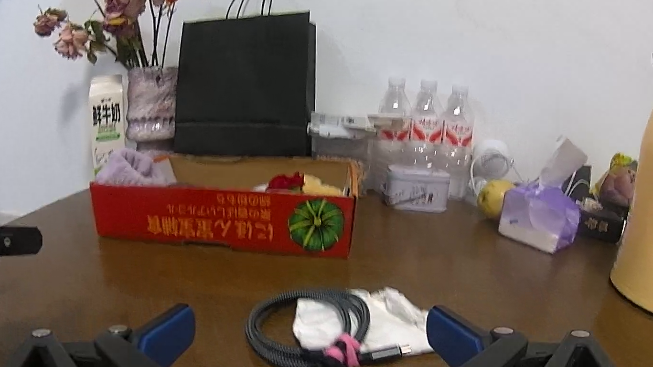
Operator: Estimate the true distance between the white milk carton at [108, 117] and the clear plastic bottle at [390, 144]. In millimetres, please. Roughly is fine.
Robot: 544 mm
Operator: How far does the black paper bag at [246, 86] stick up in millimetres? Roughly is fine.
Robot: 304 mm
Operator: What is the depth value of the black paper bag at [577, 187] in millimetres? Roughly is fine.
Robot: 561 mm
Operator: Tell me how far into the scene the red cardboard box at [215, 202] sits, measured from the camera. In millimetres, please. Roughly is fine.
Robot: 371 mm
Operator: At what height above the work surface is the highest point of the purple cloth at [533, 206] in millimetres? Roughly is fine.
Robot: 73 mm
